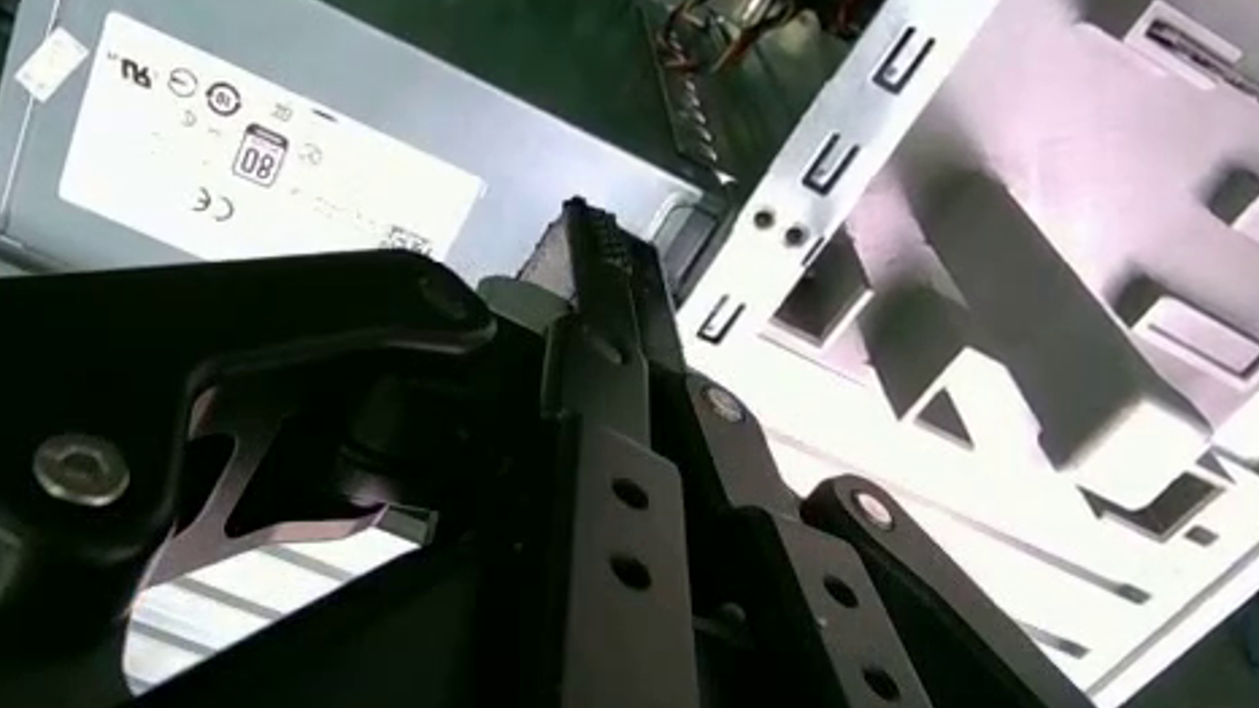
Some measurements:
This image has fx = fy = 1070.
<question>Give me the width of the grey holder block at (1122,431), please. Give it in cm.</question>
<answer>about 3cm</answer>
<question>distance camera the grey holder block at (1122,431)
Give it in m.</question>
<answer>about 0.25m</answer>
